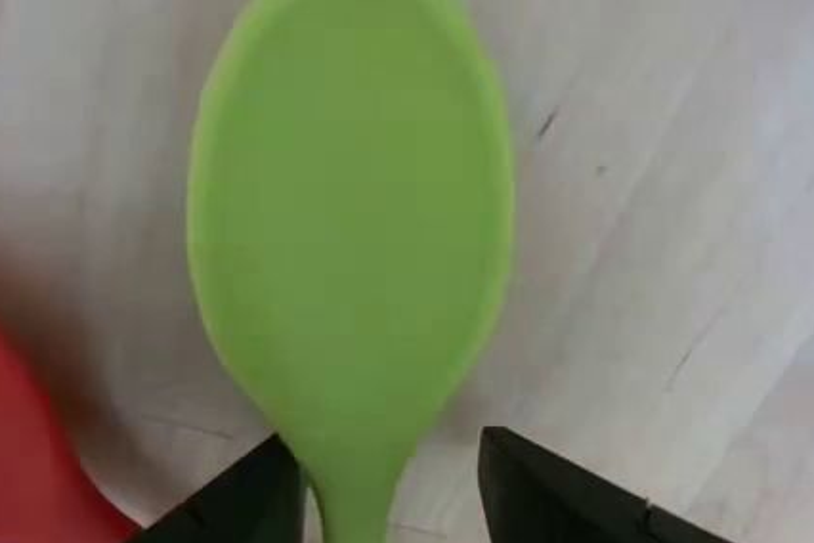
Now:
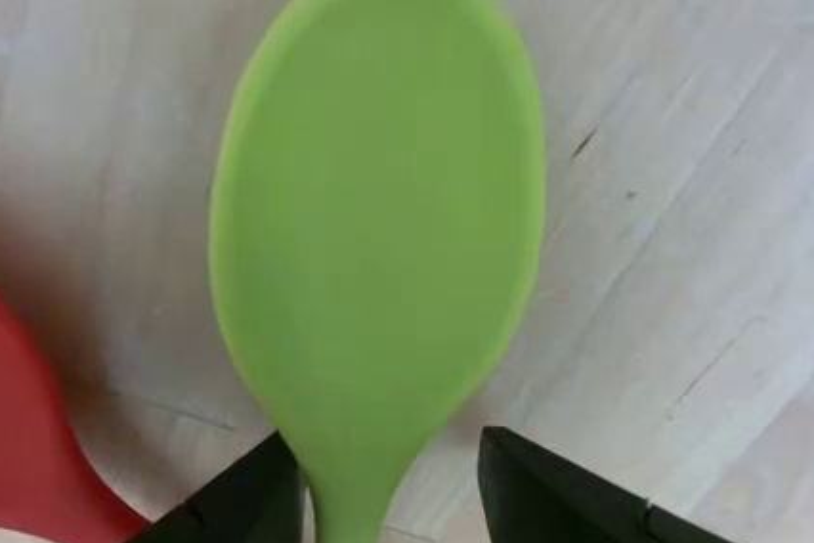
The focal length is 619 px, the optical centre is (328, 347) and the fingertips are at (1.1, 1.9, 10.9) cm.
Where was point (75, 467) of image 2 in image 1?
[77, 486]
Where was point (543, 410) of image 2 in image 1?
[540, 395]
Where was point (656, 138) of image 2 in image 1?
[619, 113]
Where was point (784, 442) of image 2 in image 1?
[789, 406]
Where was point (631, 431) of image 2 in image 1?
[631, 406]
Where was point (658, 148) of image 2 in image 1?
[622, 122]
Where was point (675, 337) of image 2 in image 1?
[663, 308]
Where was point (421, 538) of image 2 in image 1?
[432, 534]
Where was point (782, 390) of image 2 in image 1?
[780, 353]
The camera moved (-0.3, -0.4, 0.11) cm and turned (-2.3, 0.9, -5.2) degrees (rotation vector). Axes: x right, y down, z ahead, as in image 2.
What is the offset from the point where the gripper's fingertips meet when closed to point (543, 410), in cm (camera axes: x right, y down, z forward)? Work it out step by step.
In image 1: (540, 395)
Lens distortion: small
Without the rotation = (540, 395) rotated by (2.3, -0.9, 5.2) degrees = (525, 388)
Disparity in y = 388 - 410 = -22 px
Pixels from centre = 388 - 347 = 41 px
Depth = (focal length × move down - pixels from centre × move ahead) / disparity = (619 × (-0.4) - 41 × 0.11) / (-22) = (-247.6 - 4.51) / (-22) = -252.11 / (-22) = 11.5 cm
Right of the camera = (x - centre x) × depth / focal length = (543 - 328) × 11.5 / 619 = 4.0 cm
Down from the camera = (y - centre y) × depth / focal length = (410 - 347) × 11.5 / 619 = 1.2 cm
Offset = (right, down, depth) - fingertips = (4.0, 1.2, 11.5) - (1.1, 1.9, 10.9) = (2.9, -0.7, 0.6) cm
If I closed now, would that point be between the fingertips? maybe
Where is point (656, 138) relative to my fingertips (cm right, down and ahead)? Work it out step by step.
In image 1: (619, 113)
Lens distortion: small
Without the rotation = (619, 113) rotated by (2.3, -0.9, 5.2) degrees = (633, 113)
Disparity in y = 113 - 138 = -25 px
Pixels from centre = 113 - 347 = -234 px
Depth = (focal length × move down - pixels from centre × move ahead) / disparity = (619 × (-0.4) - (-234) × 0.11) / (-25) = (-247.6 - (-25.74)) / (-25) = -221.86 / (-25) = 8.9 cm
Right of the camera = (x - centre x) × depth / focal length = (656 - 328) × 8.9 / 619 = 4.7 cm
Down from the camera = (y - centre y) × depth / focal length = (138 - 347) × 8.9 / 619 = -3.0 cm
Offset = (right, down, depth) - fingertips = (4.7, -3.0, 8.9) - (1.1, 1.9, 10.9) = (3.6, -4.9, -2.0) cm
If I closed now, would that point be between the fingertips? no
